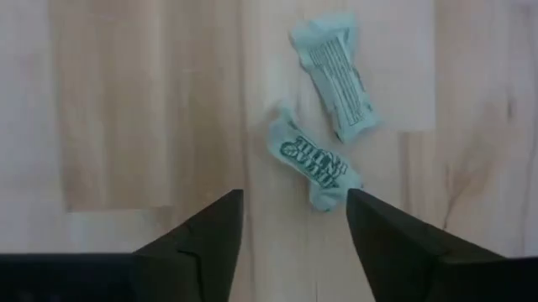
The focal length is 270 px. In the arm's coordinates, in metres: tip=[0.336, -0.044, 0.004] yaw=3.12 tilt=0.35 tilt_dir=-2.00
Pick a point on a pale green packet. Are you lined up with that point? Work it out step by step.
Pale green packet: at (324, 38)
Where the gripper would land: (281, 186)
Offset right in the image: about 0.019 m
Offset up in the image: about 0.073 m
Image right, in the arm's axes = (cos(yaw), sin(yaw)) = (cos(3.12), sin(3.12)) = (-1.000, 0.022)
Image up, in the arm's axes = (-sin(yaw), cos(yaw)) = (-0.022, -1.000)
Move = offset right * image right + offset up * image up = 0.019 * (-1.000, 0.022) + 0.073 * (-0.022, -1.000) = (-0.021, -0.073) m
Target = tip + move = (0.336, -0.044) + (-0.021, -0.073) = (0.315, -0.117) m
Length of the move = sqrt((-0.021)^2 + (-0.073)^2) = 0.076 m
Lined up (within 0.02 m)? 0.076 >= 0.02, so no
